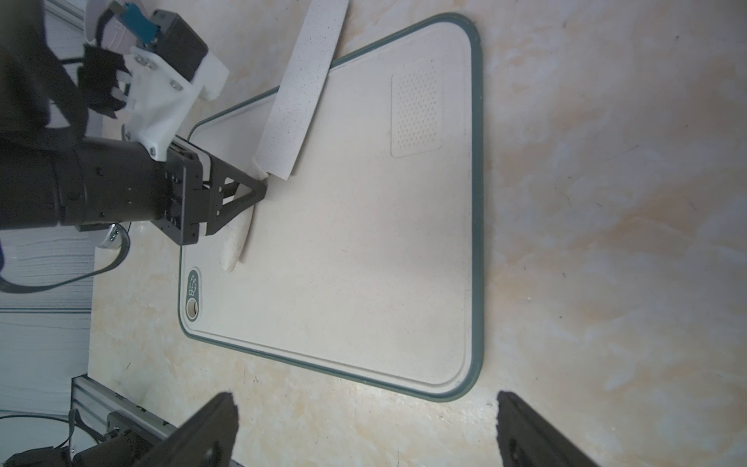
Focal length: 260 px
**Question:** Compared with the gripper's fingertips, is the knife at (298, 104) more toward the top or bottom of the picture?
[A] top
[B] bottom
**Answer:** A

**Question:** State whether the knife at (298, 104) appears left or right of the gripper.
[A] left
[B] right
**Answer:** A

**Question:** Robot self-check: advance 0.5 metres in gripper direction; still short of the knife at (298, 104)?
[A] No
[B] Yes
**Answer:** A

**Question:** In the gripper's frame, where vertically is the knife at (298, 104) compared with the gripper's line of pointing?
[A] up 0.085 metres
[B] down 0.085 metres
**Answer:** A

